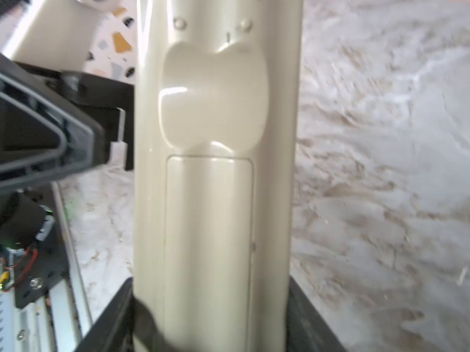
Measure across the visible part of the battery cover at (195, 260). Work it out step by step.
Real span ~ 2.2 cm
Edges: (165, 260), (249, 262)
Span in the image = sqrt((249 - 165)**2 + (262 - 260)**2) = 84 px
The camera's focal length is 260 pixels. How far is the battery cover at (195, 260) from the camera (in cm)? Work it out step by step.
Depth = focal length * real span / span in the image = 260 * 2.2 / 84 = 6.8 cm
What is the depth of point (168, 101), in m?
0.07
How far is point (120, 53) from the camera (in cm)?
65.4
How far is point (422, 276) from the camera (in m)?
0.23
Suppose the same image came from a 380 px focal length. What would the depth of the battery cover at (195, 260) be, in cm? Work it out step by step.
Depth = focal length * real span / span in the image = 380 * 2.2 / 84 = 10.0 cm
